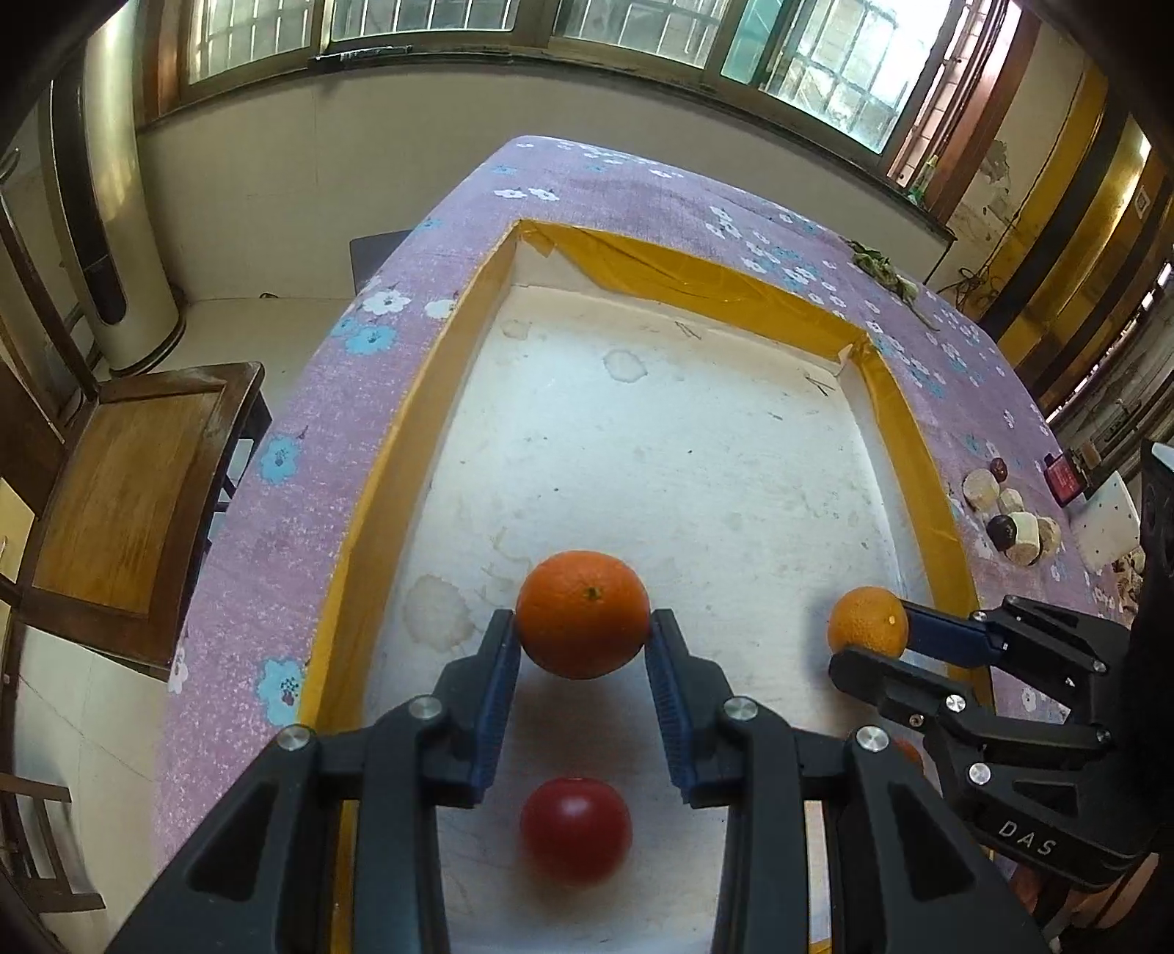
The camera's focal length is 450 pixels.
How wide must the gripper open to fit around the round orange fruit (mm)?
34 mm.

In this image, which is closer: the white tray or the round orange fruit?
The round orange fruit.

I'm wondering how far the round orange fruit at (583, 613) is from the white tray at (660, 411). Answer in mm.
125 mm.

